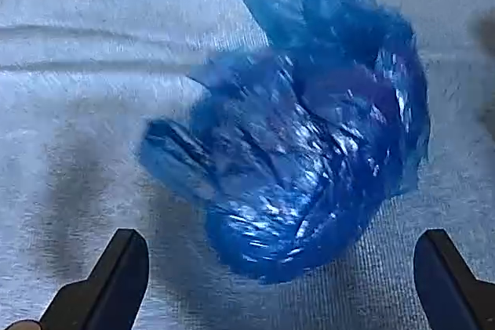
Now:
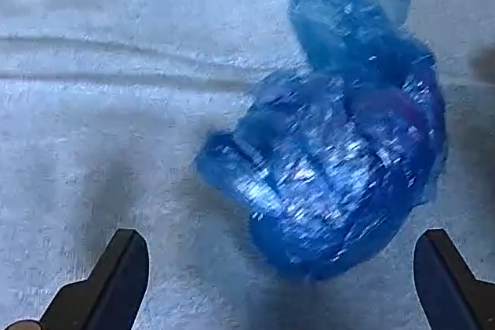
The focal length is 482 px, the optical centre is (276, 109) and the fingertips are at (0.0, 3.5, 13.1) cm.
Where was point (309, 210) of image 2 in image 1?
[255, 204]
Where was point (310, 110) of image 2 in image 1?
[253, 92]
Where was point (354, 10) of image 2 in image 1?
out of view
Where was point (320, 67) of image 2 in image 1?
[280, 45]
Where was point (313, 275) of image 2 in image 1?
[269, 276]
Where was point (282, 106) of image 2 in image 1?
[227, 89]
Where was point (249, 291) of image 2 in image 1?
[209, 292]
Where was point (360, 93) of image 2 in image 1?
[317, 71]
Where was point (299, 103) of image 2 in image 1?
[241, 84]
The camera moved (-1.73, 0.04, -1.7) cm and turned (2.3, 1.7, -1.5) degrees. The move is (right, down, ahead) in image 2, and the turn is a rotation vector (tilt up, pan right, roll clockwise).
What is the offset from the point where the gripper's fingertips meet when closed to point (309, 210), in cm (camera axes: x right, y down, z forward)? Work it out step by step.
In image 1: (255, 204)
Lens distortion: small
Without the rotation = (255, 204) rotated by (-2.3, -1.7, 1.5) degrees = (238, 224)
Parallax in x = 238 - 309 = -71 px
Pixels from centre = 238 - 276 = -38 px
Depth = (focal length * move right - pixels from centre * move ahead) / parallax = (482 * (-1.73) - (-38) * (-1.7)) / (-71) = (-833.86 - 64.6) / (-71) = -898.46 / (-71) = 12.7 cm
Right of the camera = (x - centre x) * depth / focal length = (309 - 276) * 12.7 / 482 = 0.9 cm
Down from the camera = (y - centre y) * depth / focal length = (210 - 109) * 12.7 / 482 = 2.7 cm
From the fingertips = (right, down, depth) - fingertips = (0.9, 2.7, 12.7) - (0.0, 3.5, 13.1) = (0.9, -0.8, -0.4) cm
Between the fingers? yes
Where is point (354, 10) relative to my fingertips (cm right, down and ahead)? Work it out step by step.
In image 1: out of view, so can't triangulate
Depth: about 15.2 cm
Right of the camera = (x - centre x) * depth / focal length = (354 - 276) * 15.2 / 482 = 2.5 cm
Down from the camera = (y - centre y) * depth / focal length = (10 - 109) * 15.2 / 482 = -3.1 cm
From the fingertips = (right, down, depth) - fingertips = (2.5, -3.1, 15.2) - (0.0, 3.5, 13.1) = (2.5, -6.6, 2.1) cm
Between the fingers? no
